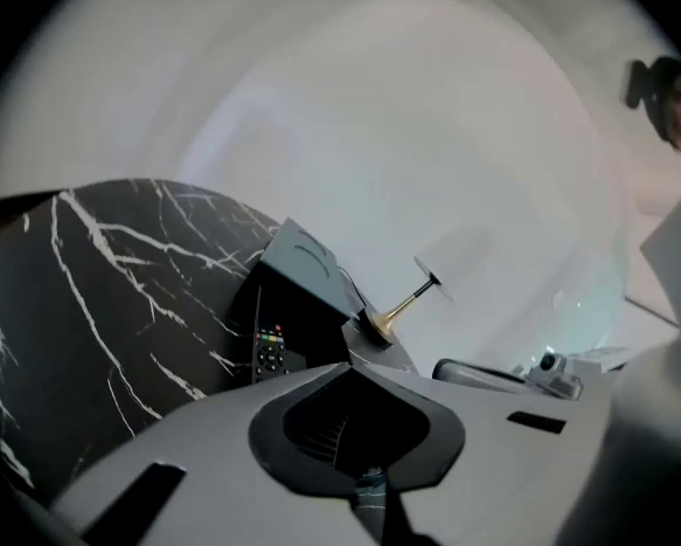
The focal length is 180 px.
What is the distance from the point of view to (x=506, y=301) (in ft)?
1.97

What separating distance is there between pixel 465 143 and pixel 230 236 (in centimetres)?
78.5

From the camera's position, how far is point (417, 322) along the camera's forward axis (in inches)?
26.47

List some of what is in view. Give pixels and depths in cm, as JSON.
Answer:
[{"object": "dark teal container", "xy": [297, 282], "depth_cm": 22.1}, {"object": "black remote control", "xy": [268, 351], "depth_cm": 16.7}]

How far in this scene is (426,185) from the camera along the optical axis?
1.757 feet

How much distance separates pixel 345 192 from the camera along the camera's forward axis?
1.890 feet

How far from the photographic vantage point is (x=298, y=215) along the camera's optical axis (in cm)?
61.6

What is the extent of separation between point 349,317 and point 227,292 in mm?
174

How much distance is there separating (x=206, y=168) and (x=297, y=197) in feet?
1.51

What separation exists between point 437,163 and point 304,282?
615 millimetres

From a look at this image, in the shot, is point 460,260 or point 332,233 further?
point 332,233

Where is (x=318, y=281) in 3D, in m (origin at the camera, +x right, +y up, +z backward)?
(-0.034, -0.013, -0.270)

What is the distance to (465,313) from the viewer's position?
638mm

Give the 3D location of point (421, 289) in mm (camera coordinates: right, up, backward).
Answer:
(209, -42, -430)

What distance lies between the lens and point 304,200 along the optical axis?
599 millimetres

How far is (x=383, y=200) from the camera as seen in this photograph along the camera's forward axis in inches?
22.39

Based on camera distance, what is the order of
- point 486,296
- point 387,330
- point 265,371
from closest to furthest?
1. point 265,371
2. point 387,330
3. point 486,296

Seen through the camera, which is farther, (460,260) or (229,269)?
(460,260)
